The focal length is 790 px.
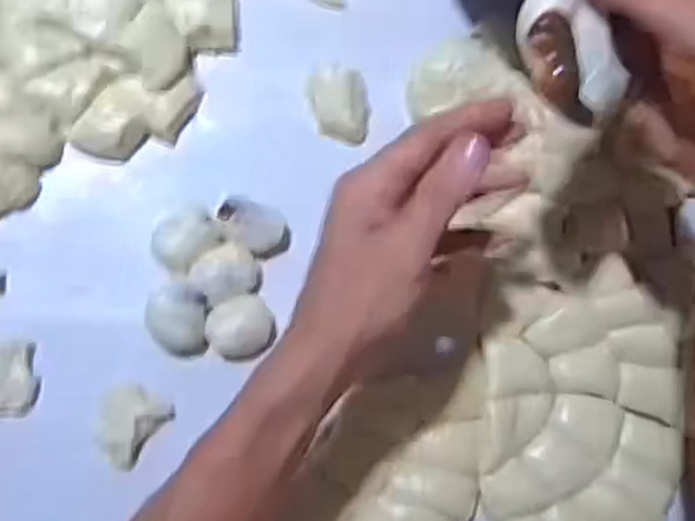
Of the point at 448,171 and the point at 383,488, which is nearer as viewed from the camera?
the point at 448,171

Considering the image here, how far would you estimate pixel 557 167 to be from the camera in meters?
0.51

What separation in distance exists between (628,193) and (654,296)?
0.230ft

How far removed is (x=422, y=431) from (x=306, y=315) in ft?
0.57

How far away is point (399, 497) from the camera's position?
0.48 m

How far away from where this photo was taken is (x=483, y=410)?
49.5 centimetres

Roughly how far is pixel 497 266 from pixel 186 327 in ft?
0.65

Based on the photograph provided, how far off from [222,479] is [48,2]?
1.003ft

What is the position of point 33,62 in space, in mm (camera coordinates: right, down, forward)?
(-186, -117, 477)

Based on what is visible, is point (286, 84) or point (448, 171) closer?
point (448, 171)

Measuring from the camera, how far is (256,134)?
51.2cm

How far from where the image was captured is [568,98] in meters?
0.33

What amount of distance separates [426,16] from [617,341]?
248mm

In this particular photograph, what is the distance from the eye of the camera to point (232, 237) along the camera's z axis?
485 millimetres

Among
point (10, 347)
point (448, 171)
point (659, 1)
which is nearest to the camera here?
point (659, 1)

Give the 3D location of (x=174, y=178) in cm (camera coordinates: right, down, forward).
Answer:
(-10.9, -5.2, 50.5)

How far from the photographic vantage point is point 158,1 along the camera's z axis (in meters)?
0.49

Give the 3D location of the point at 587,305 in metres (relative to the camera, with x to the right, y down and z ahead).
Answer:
(0.155, 0.029, 0.509)

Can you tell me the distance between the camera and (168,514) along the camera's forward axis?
357 millimetres

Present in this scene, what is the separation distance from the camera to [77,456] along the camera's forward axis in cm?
48.5

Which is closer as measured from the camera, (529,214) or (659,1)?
(659,1)

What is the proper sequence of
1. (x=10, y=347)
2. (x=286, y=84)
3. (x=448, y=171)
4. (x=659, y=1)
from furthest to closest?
(x=286, y=84) > (x=10, y=347) > (x=448, y=171) > (x=659, y=1)

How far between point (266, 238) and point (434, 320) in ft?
0.39
